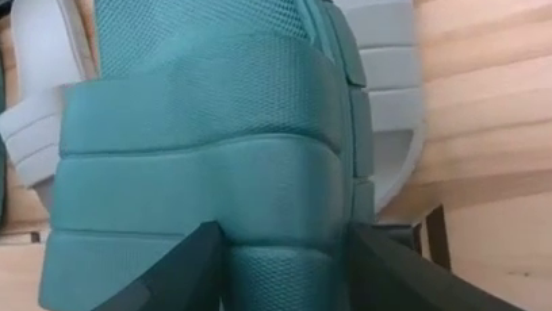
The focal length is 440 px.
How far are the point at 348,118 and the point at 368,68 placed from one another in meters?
0.150

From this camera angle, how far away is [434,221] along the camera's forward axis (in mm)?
267

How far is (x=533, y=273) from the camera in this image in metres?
0.257

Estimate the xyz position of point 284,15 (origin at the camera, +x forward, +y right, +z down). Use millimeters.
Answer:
(108, 2, -34)

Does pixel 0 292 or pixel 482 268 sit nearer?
pixel 0 292

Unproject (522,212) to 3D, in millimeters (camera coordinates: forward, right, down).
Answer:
(261, 142, 33)

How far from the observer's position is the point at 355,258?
97mm

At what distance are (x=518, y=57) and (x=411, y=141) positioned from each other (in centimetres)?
8.0

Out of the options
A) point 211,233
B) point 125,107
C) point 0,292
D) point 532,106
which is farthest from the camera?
point 532,106

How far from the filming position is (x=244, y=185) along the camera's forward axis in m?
0.098

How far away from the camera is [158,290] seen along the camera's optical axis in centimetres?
6.8

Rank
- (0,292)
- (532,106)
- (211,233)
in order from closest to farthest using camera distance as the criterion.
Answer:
(211,233)
(0,292)
(532,106)

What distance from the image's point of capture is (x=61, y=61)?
409 millimetres

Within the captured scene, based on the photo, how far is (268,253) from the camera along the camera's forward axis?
0.311 feet

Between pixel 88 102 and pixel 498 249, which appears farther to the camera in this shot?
pixel 498 249

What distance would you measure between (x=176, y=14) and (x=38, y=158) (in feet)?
1.030

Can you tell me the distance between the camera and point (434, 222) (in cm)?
26.7

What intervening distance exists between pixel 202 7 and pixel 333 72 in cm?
4.2

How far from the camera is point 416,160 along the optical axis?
272 millimetres

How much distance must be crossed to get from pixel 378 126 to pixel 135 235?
0.175m

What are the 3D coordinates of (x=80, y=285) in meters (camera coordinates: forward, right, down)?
(0.121, -0.056, 0.037)

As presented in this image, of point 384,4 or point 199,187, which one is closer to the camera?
point 199,187
